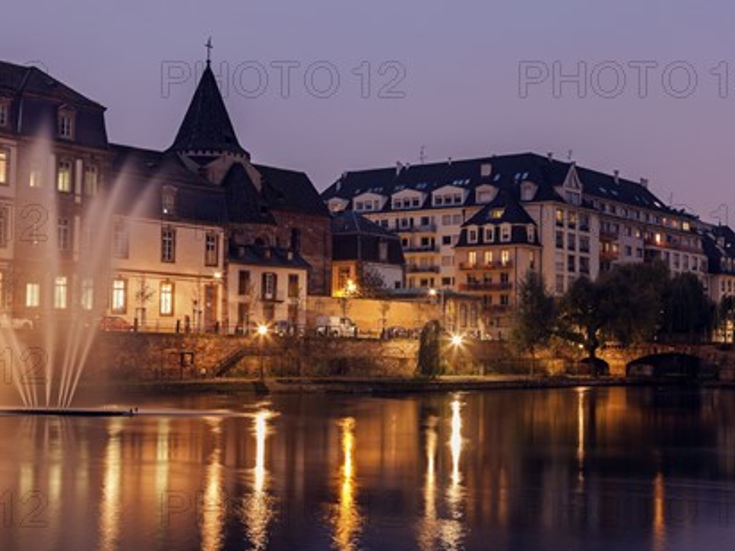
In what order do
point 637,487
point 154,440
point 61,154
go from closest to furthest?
point 637,487
point 154,440
point 61,154

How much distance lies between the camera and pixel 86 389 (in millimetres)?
63149

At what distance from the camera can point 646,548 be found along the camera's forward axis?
22.0 m

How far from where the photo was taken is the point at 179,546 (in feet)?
67.7

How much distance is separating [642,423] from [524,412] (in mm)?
6687

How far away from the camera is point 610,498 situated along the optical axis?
93.3ft

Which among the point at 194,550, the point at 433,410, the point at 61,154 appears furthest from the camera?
the point at 61,154

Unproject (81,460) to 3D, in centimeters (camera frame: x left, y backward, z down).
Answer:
(816, -3228, 528)

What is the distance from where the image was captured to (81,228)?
2857 inches

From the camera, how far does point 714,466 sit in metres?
36.8

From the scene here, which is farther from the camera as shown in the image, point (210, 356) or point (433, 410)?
point (210, 356)

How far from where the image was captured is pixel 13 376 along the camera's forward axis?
6161 cm

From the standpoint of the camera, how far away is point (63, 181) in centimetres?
7160

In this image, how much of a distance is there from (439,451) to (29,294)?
38.8m

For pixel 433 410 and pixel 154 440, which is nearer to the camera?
pixel 154 440

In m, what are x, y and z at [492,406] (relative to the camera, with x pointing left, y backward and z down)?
(-6.90, -63.12, 7.26)

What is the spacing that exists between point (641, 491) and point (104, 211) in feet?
170

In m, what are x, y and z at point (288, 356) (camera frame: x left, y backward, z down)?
(5.38, -77.65, 5.56)

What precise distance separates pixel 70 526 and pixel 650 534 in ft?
38.5

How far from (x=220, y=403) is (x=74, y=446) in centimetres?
2213

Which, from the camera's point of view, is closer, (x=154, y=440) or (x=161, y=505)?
(x=161, y=505)

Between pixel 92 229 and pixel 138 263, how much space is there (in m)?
4.73

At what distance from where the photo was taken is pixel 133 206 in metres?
77.3
